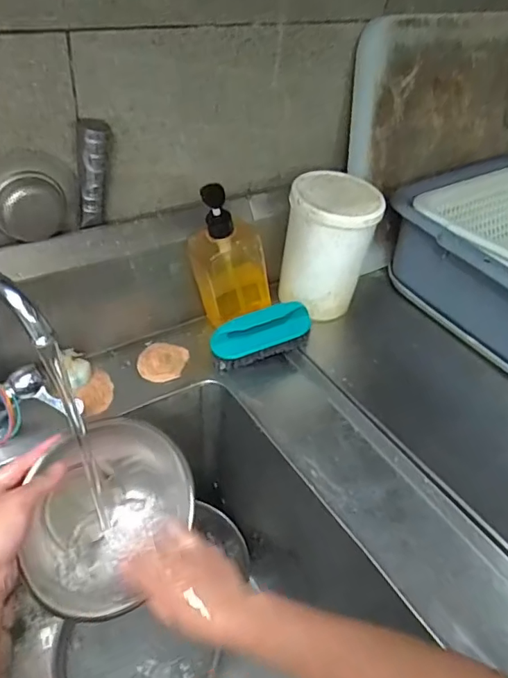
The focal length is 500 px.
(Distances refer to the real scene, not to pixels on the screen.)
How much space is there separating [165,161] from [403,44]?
0.34 metres

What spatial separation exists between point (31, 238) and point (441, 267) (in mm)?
506

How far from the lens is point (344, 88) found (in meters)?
0.66

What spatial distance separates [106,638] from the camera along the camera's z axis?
2.145 ft

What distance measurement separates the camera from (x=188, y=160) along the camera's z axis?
23.31 inches

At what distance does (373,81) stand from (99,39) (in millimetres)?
350

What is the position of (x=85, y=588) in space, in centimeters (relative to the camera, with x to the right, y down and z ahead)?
(-16.0, 23.5, 47.6)

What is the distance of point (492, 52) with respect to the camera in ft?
2.45

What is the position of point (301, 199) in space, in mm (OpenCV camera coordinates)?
(58, -170, 613)

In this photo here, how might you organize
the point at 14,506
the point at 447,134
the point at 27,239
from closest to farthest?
the point at 14,506 → the point at 27,239 → the point at 447,134

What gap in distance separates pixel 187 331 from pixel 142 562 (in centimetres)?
30.5

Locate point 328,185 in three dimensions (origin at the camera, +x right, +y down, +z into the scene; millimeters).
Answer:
(96, -197, 647)

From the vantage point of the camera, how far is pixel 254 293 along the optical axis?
0.70 m

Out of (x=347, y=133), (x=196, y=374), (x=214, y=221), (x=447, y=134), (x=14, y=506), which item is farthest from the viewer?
(x=447, y=134)

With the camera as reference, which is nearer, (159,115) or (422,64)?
(159,115)

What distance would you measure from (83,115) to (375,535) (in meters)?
0.50

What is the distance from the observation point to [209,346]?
66.1cm

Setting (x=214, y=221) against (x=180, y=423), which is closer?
(x=214, y=221)

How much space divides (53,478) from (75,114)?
338 mm

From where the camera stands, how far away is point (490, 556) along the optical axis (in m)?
0.49

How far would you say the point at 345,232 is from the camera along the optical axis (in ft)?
1.96

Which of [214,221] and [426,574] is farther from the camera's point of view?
[214,221]

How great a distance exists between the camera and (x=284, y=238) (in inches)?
27.18
